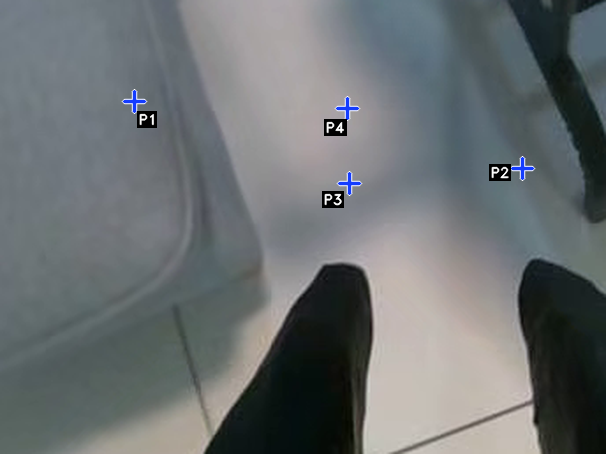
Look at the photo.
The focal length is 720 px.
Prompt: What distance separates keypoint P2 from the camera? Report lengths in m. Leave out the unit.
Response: 0.647

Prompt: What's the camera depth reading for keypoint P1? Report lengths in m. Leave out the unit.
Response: 0.390

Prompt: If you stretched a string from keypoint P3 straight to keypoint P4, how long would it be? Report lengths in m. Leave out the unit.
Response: 0.079

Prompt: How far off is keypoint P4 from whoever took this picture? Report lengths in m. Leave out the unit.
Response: 0.727

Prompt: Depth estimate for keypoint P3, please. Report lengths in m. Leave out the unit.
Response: 0.712

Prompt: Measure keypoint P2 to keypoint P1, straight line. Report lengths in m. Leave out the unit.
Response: 0.388

